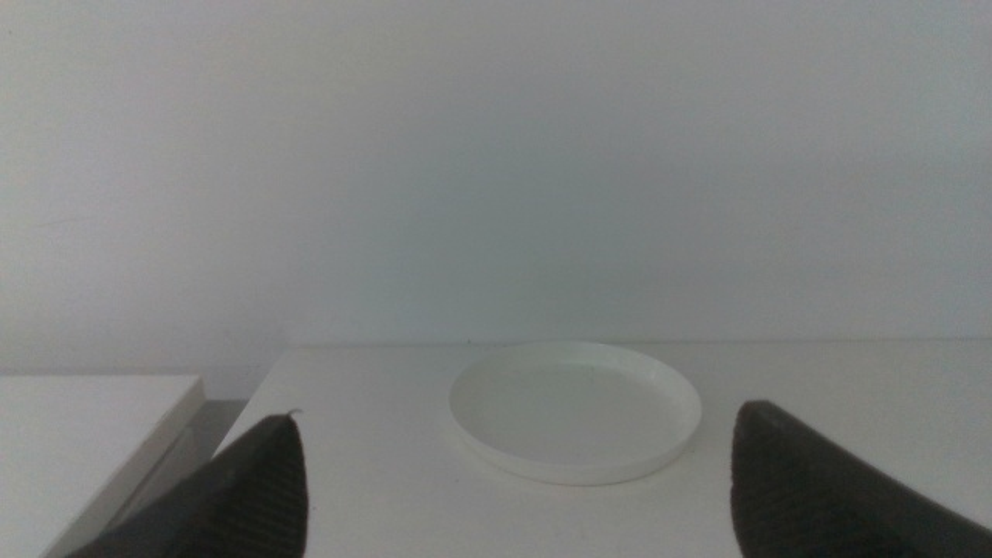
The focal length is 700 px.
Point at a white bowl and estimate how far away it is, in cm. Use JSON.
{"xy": [577, 413], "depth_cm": 53.4}
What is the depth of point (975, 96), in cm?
58.2
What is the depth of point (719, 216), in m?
0.618
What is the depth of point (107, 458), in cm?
49.0
